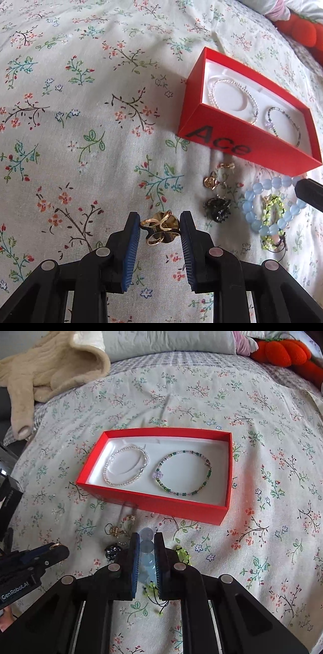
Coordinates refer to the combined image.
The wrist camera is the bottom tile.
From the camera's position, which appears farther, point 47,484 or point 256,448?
point 47,484

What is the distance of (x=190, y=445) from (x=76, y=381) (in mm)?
544

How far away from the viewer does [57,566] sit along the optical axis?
18.2cm

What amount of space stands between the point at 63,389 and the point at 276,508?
81.4cm

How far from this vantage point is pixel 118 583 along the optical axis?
6.4 cm

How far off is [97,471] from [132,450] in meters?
0.057

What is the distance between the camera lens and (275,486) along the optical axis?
17.5 cm

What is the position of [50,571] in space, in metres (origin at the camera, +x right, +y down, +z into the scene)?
(-0.181, 0.131, 0.178)

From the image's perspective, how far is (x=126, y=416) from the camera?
1.024 ft

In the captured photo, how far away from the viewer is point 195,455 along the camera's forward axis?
0.175 m

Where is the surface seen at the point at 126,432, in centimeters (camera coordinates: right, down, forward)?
(-5.0, -8.7, 20.3)

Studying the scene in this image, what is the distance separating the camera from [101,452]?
21.1cm

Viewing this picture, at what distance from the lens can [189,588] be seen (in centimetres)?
6.0

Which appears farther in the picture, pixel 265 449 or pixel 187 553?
pixel 265 449

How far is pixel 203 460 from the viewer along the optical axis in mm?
169

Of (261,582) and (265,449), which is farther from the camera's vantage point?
(265,449)

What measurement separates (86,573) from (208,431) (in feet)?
0.802
